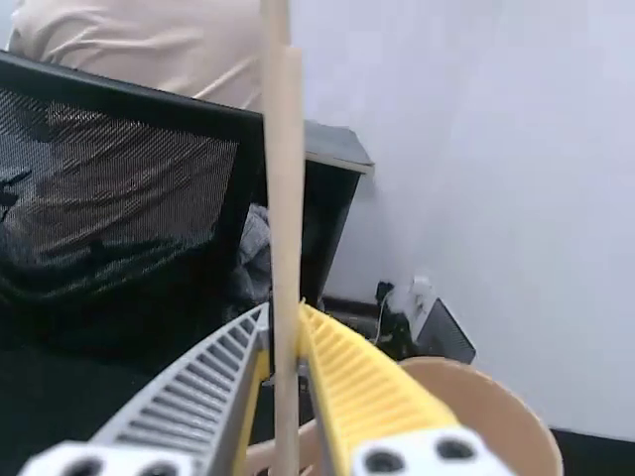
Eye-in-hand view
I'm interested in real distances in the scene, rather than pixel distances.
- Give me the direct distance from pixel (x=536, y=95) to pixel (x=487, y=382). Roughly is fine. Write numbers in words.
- One thousand seventy-seven millimetres
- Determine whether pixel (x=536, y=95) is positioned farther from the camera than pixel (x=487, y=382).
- Yes
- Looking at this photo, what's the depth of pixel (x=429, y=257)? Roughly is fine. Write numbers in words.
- One thousand four hundred seventy-six millimetres
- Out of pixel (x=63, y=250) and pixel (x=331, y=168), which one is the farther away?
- Pixel (x=331, y=168)
